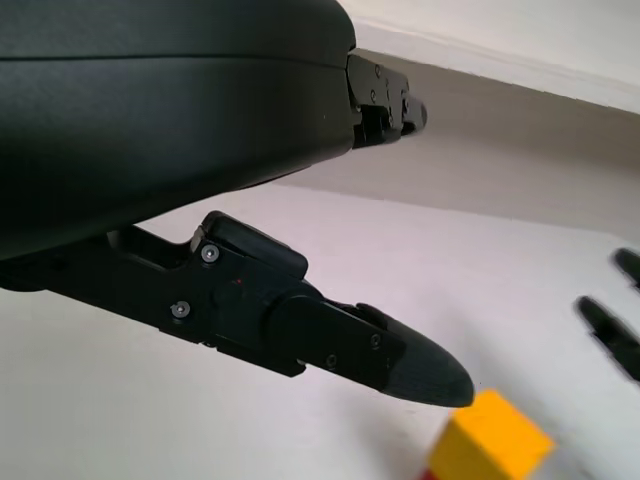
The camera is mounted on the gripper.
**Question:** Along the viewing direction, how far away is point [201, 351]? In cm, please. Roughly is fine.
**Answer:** 34 cm

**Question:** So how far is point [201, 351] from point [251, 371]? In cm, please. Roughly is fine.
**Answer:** 5 cm

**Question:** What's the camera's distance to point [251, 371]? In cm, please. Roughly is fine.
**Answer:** 33 cm

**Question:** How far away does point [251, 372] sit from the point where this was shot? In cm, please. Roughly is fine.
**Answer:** 33 cm

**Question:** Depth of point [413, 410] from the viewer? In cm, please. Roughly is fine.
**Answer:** 33 cm

